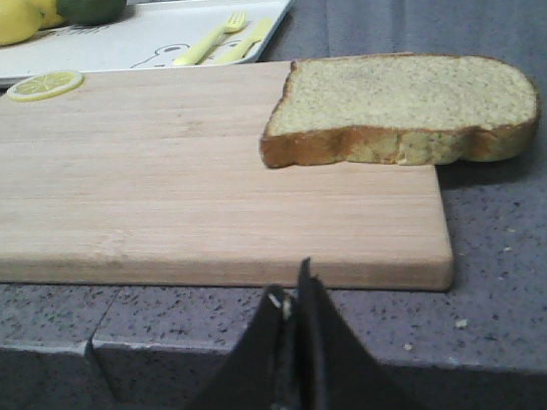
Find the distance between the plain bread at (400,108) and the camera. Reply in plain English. 0.255 m or so.
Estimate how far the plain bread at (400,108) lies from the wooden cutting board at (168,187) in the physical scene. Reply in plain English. My estimate is 0.127 m.
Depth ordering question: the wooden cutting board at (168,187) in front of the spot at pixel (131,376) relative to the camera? No.
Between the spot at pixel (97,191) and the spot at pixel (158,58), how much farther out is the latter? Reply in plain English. 0.230 m.
